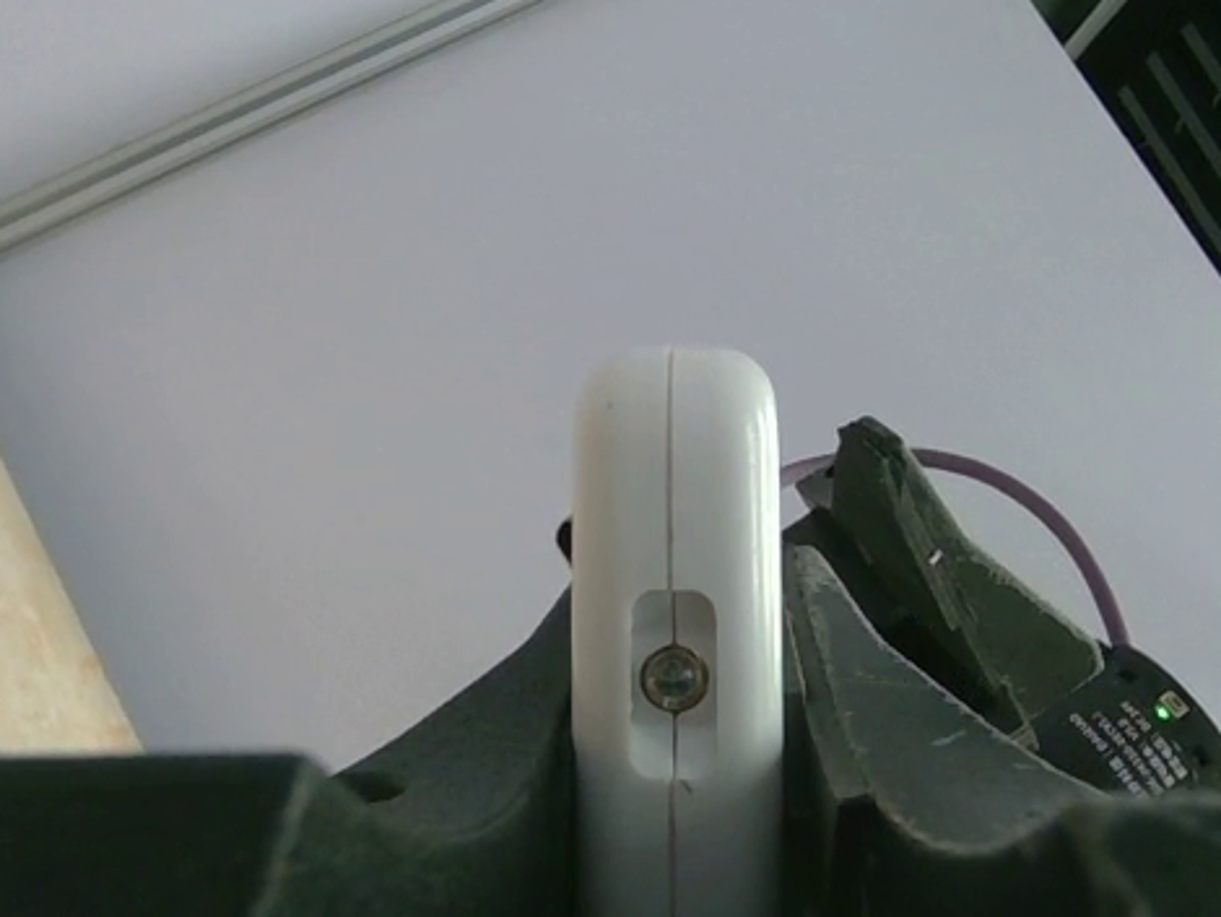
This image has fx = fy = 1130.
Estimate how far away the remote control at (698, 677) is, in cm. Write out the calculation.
Actual size ≈ 1.7 cm
Edge pixels: (573, 680), (781, 676)
Size in the image = √((781 − 573)² + (680 − 676)²) = 208 px
Distance from the camera = focal length × actual size ÷ size in the image = 1130 × 1.7 ÷ 208 = 9.2 cm
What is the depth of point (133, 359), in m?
0.89
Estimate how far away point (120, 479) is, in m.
0.87
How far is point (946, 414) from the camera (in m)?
0.94
